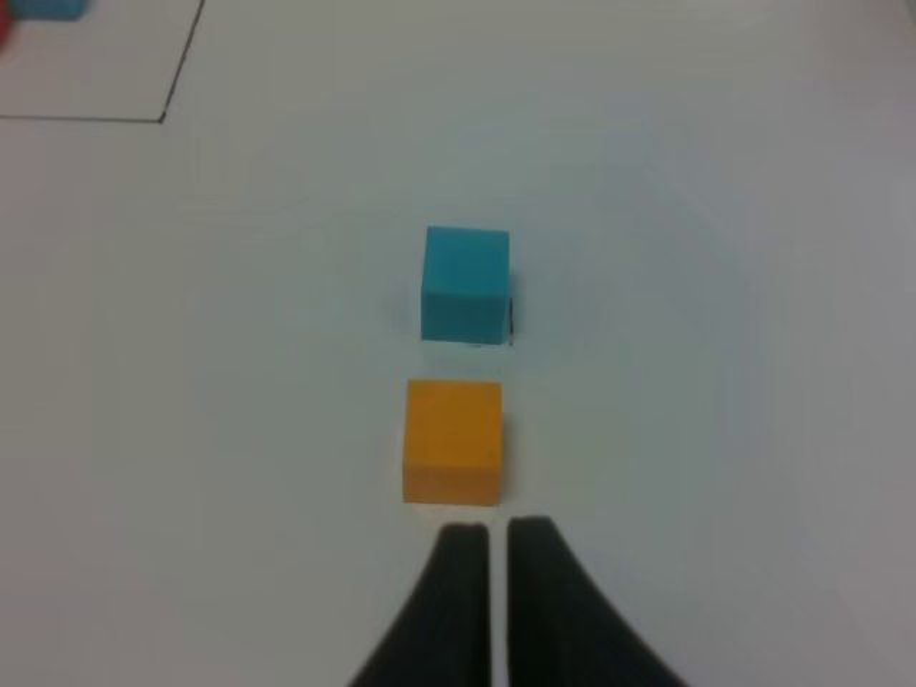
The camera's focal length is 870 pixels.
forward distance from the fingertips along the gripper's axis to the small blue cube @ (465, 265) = 29 cm.
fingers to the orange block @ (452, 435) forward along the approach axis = 22 cm.
